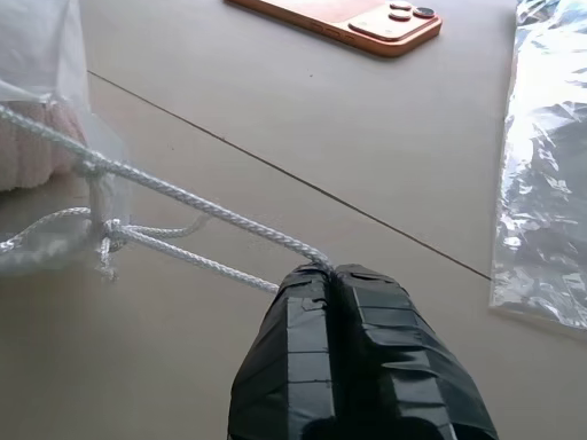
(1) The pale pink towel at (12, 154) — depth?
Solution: 15.5 cm
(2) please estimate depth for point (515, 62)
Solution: 27.4 cm
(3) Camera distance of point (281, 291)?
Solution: 8.0 cm
